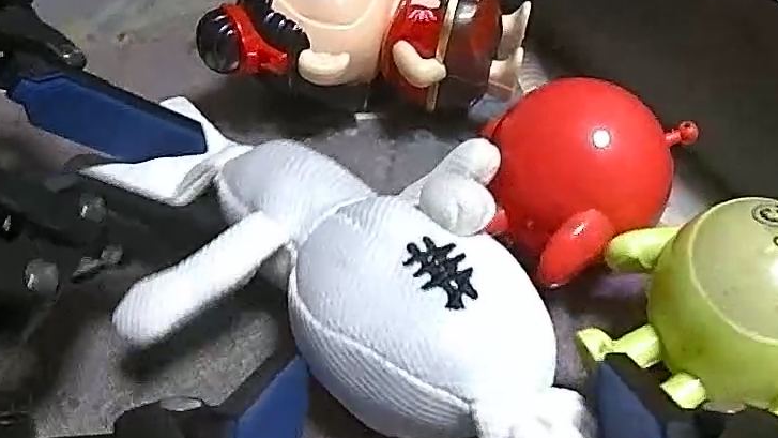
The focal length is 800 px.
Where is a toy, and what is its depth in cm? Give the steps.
Location: (589, 171)
Opposite edges: (536, 90), (628, 229)
Size in the image = sqrt((628 - 536)^2 + (229 - 90)^2) = 167 px
Physical size: about 4.3 cm
Distance from the camera = focal length * physical size / size in the image = 800 * 4.3 / 167 = 20.6 cm
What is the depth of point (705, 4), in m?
0.22
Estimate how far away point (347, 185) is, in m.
0.19
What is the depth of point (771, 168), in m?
0.23
